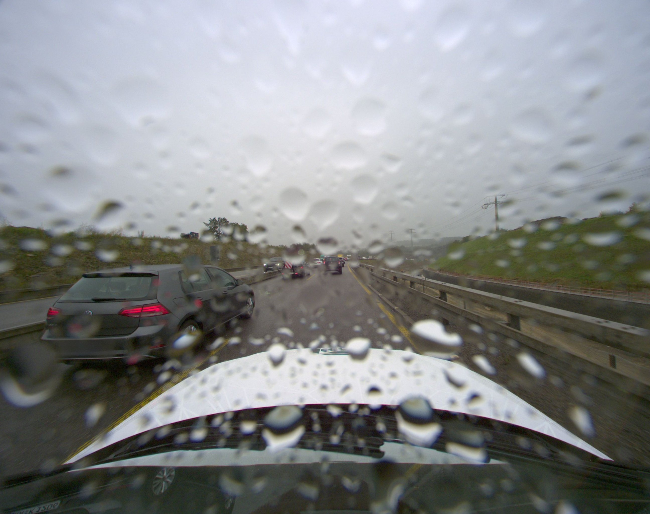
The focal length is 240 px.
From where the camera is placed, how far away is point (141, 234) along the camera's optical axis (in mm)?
34127

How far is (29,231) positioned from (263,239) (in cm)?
2062

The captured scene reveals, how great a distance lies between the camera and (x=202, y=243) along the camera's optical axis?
47.7m

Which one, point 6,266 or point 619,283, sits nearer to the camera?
point 6,266

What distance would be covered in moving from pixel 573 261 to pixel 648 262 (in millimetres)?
14860

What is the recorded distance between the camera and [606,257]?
47646 millimetres

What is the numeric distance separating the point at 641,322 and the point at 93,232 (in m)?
68.7

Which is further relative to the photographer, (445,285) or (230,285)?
(230,285)

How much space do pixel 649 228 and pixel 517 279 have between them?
2432cm

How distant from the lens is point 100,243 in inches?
980

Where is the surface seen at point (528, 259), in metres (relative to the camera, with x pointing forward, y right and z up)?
(70.33, 57.60, -1.14)

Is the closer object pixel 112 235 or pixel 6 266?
pixel 6 266

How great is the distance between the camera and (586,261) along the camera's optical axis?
50.8 m

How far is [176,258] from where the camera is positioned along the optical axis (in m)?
32.3

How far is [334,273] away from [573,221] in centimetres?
9580

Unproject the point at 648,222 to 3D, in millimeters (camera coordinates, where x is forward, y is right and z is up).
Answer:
(51371, 67450, 6878)

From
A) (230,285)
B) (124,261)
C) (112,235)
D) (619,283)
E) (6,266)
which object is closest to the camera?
(230,285)

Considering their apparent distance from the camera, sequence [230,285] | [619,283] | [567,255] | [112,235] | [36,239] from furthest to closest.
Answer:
[567,255], [619,283], [112,235], [36,239], [230,285]

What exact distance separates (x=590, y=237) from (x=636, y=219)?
8.17m

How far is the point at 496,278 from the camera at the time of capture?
67.9m

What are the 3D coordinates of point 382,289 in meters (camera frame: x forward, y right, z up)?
(10.66, 2.34, -1.47)

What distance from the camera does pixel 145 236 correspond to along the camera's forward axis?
3500cm

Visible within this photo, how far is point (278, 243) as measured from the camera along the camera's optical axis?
672 inches
